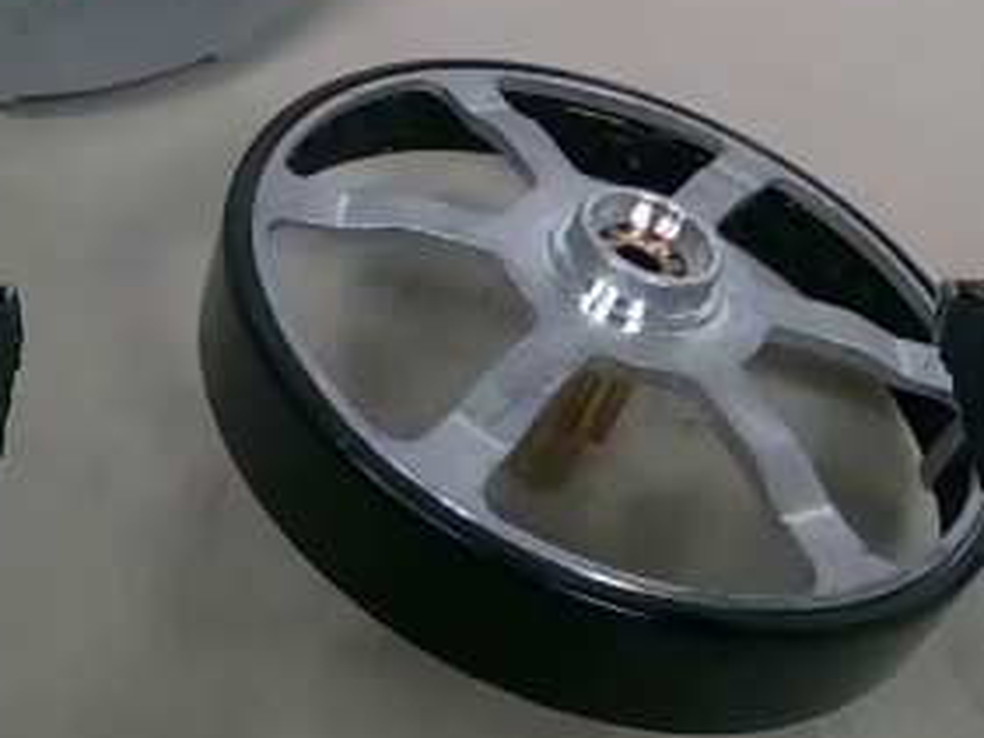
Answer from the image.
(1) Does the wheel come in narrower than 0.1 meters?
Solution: Yes
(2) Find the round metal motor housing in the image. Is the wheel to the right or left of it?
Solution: Right
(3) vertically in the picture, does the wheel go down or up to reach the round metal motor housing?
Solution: Up
